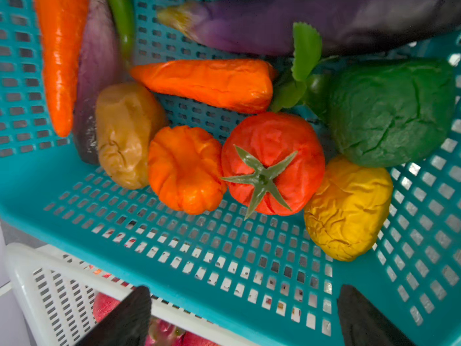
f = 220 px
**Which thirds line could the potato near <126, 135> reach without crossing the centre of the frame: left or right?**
left

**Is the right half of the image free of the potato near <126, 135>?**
yes

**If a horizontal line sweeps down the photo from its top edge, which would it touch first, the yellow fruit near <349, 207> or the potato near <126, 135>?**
the potato

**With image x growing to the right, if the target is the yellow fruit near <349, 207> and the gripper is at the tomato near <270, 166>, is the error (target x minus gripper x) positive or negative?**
positive

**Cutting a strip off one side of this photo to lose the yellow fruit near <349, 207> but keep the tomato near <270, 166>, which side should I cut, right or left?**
right

